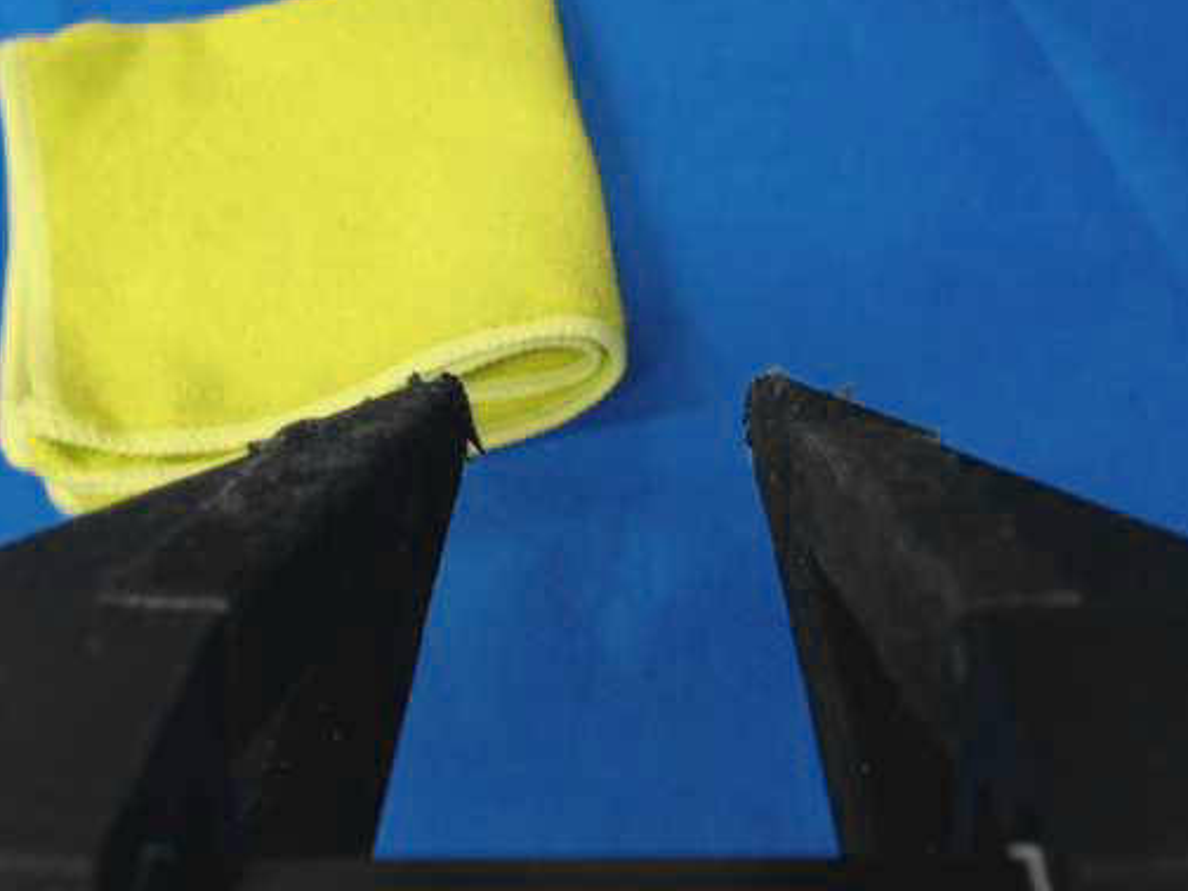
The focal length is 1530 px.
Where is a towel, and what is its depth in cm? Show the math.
Location: (291, 206)
Edge pixels: (7, 275), (597, 184)
Size in pixels = √((597 - 7)² + (275 - 184)²) = 597 px
Physical size ≈ 14.6 cm
Distance from the camera = focal length × physical size / size in pixels = 1530 × 14.6 / 597 = 37.4 cm
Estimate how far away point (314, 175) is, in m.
0.391
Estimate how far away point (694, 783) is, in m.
0.308
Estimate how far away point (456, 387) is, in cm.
15.6
